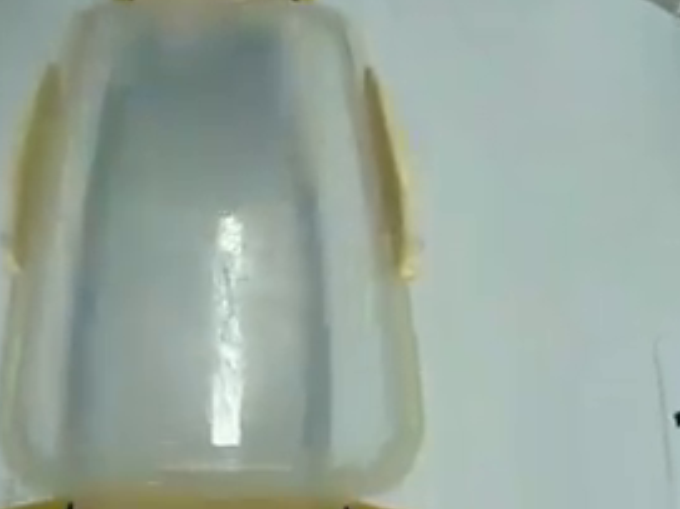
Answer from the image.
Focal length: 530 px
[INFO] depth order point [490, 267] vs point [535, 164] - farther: Point [535, 164]
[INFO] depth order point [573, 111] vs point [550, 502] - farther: Point [573, 111]
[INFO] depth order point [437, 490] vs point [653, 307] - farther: Point [653, 307]
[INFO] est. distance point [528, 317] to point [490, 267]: 35 millimeters
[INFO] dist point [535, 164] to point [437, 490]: 215 millimeters
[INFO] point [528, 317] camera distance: 279 millimeters
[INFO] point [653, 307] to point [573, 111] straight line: 158 millimeters
